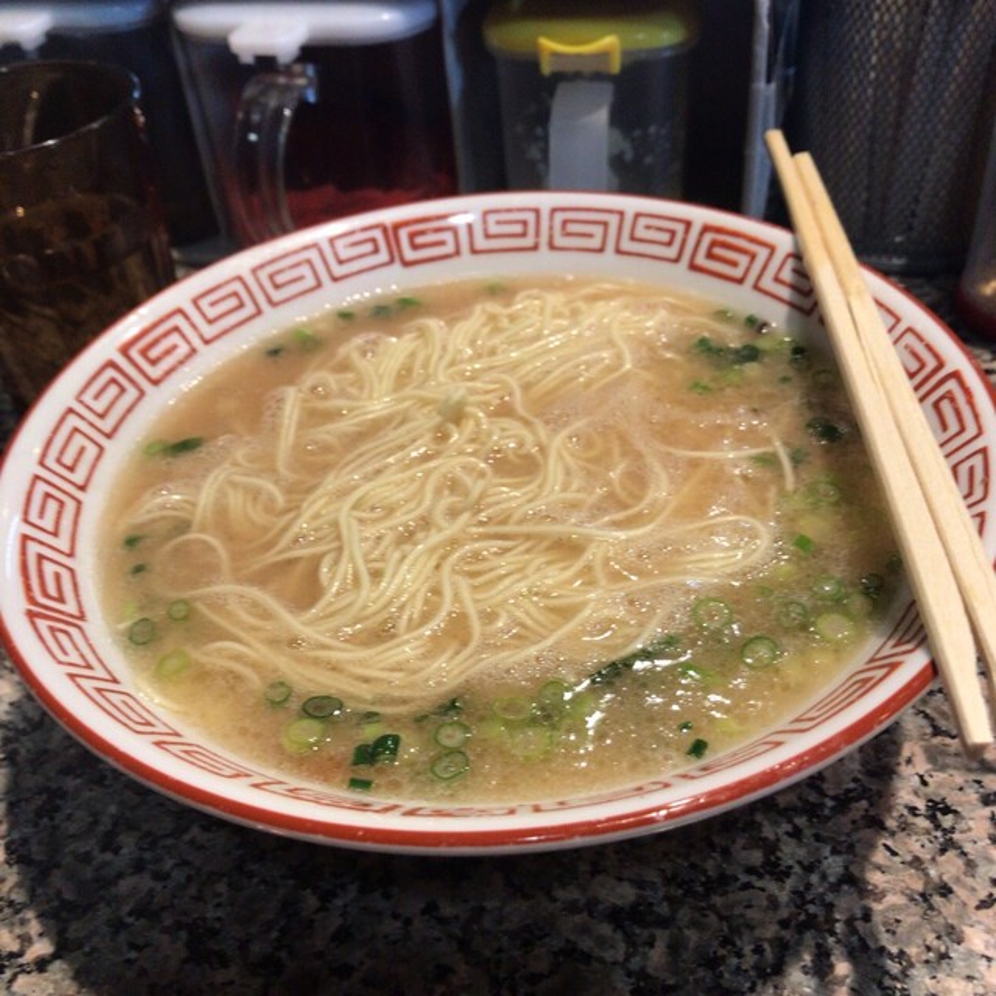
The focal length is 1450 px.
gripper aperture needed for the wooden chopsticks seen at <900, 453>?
1.3 centimetres

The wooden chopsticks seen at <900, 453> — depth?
31.2 centimetres

